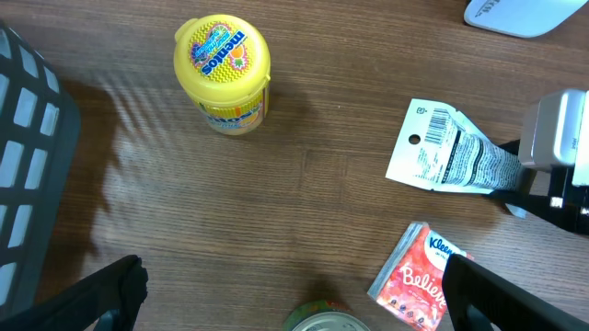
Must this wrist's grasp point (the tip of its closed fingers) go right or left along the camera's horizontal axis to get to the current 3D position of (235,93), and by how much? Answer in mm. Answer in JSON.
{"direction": "left", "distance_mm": 34}

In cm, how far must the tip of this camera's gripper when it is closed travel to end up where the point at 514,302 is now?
5.8

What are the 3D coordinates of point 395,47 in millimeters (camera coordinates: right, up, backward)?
(97, 114, -285)

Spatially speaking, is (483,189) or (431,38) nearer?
(483,189)

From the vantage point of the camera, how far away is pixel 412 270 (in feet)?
0.737

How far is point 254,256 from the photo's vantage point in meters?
0.245

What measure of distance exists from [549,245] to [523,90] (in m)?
0.149

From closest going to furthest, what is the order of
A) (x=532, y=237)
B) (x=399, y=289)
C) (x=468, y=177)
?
(x=399, y=289) < (x=468, y=177) < (x=532, y=237)

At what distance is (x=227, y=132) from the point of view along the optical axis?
243 millimetres

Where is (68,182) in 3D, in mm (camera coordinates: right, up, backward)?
(-183, -13, -240)

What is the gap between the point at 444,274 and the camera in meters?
0.095

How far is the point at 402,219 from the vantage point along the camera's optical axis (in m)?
0.261

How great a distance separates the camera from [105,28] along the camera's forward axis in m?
0.262

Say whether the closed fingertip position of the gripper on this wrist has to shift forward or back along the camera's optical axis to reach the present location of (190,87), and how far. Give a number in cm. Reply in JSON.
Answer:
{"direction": "forward", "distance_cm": 7.8}

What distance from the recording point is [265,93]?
8.01 inches

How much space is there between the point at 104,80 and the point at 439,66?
0.306 metres

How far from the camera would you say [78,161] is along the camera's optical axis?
0.243 metres

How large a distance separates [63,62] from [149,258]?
7.24 inches

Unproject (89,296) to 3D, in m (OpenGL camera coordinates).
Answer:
(-0.049, -0.031, -0.071)

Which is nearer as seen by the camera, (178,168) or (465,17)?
(178,168)

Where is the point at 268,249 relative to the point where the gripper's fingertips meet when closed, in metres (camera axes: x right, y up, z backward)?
(-0.021, -0.035, -0.152)

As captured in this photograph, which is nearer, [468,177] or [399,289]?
[399,289]

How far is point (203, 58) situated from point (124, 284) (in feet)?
0.415

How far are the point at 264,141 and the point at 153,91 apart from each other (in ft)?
0.347

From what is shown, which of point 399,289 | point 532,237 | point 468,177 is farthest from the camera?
point 532,237

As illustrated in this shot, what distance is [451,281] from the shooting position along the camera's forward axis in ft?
0.296
